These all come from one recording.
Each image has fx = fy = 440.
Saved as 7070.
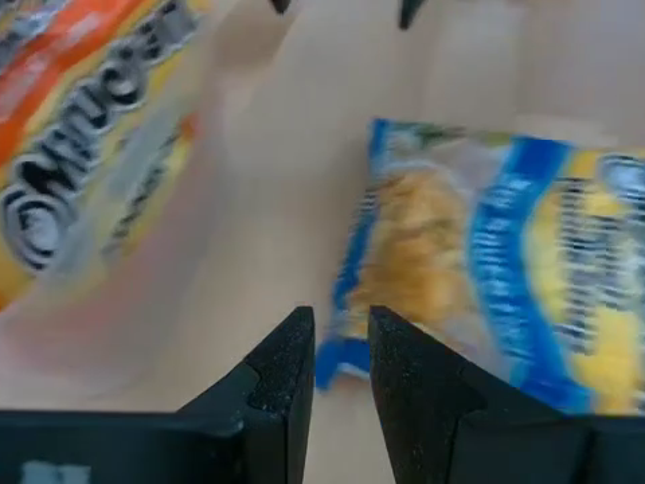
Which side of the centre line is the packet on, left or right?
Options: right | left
right
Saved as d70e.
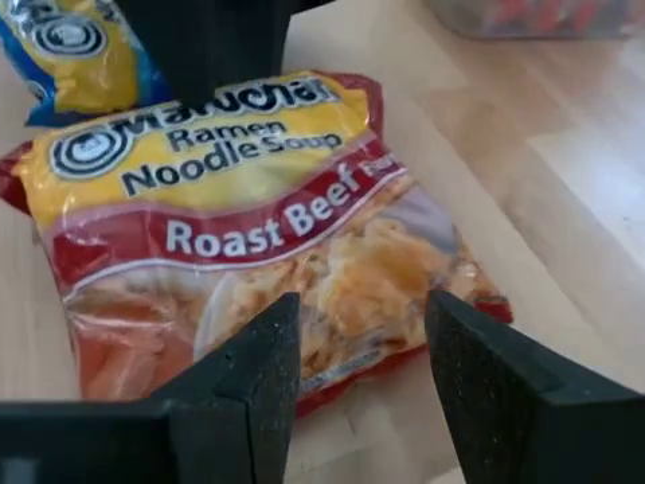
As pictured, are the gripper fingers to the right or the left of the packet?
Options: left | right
right
